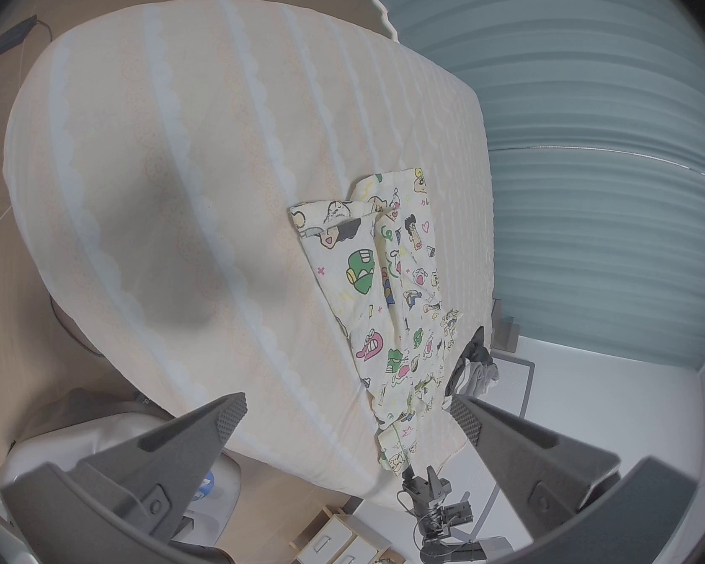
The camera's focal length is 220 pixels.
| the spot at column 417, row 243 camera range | 36.6cm |
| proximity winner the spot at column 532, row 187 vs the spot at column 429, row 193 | The spot at column 429, row 193 |
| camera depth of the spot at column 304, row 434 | 23.3cm |
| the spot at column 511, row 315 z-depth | 179.0cm |
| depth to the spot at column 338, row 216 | 21.2cm |
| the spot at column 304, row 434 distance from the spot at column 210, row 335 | 18.1cm |
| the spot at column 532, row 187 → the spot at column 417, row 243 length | 136.7cm |
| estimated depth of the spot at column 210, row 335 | 14.7cm |
